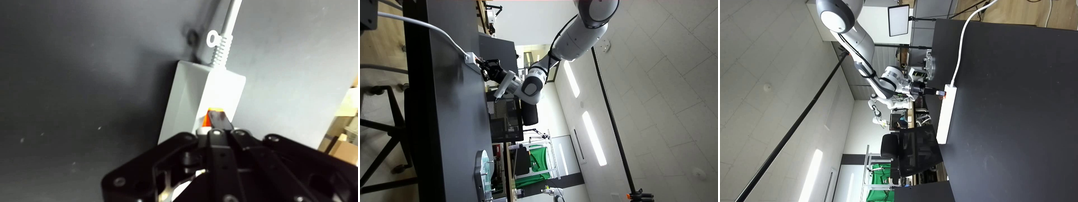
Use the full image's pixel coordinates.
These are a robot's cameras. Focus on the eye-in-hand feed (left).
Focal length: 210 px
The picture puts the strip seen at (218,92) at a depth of 16.3 cm.
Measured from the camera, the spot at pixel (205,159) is 12.5 cm away.
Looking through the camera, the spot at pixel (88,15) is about 11.8 cm away.
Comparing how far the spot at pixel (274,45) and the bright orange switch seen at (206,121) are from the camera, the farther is the spot at pixel (274,45).
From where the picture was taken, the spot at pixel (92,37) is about 12.3 cm away.
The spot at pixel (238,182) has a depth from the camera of 7.7 cm.
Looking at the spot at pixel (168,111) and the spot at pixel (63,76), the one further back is the spot at pixel (168,111).
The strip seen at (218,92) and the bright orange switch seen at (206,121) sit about 2.4 cm from each other.
